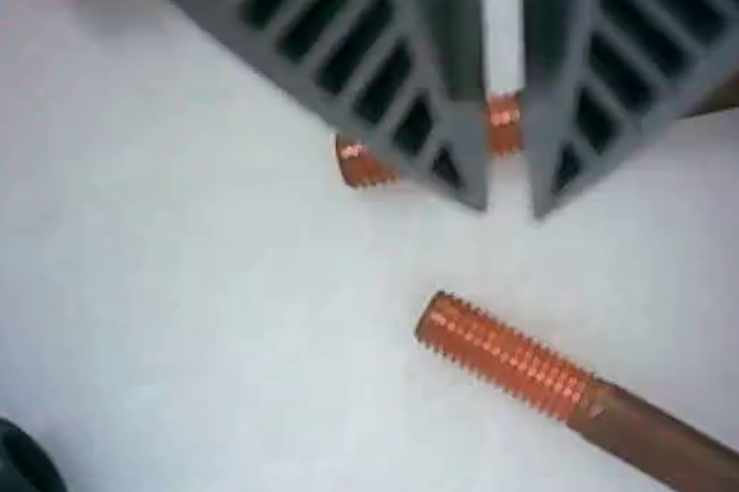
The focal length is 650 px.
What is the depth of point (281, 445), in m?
0.225
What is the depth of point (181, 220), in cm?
23.0
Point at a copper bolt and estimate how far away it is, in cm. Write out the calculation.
Pixel: (614, 419)
Endpoints: (587, 439), (617, 386)
Span in the image = sqrt((617 - 587)**2 + (439 - 386)**2) = 61 px
Physical span ~ 1.9 cm
Distance = focal length * physical span / span in the image = 650 * 1.9 / 61 = 20.2 cm
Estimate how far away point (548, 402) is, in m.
0.202
